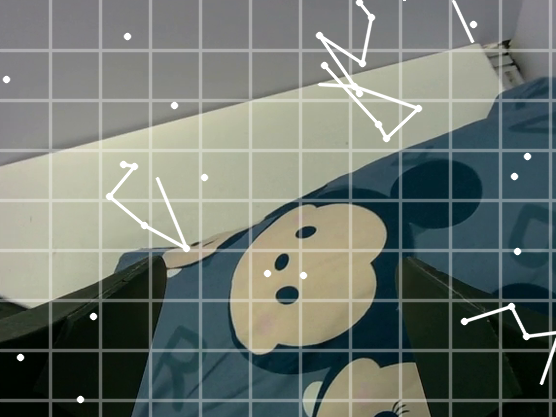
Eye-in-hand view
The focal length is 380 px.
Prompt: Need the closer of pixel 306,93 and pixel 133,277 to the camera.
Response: pixel 133,277

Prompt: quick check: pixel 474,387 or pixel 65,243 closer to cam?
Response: pixel 474,387

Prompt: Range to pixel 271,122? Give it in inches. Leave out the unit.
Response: 27.5

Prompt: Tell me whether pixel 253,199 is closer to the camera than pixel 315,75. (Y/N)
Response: Y

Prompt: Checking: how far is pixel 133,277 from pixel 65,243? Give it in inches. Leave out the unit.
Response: 26.1

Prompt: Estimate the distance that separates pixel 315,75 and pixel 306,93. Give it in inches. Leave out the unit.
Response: 1.5

